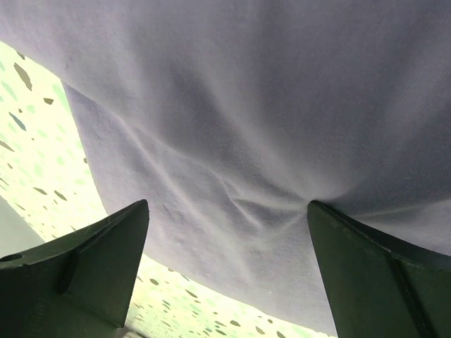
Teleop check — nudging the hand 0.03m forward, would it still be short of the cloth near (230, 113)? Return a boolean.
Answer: False
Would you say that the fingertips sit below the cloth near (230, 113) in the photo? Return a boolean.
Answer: True
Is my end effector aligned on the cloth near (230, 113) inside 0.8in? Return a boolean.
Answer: False
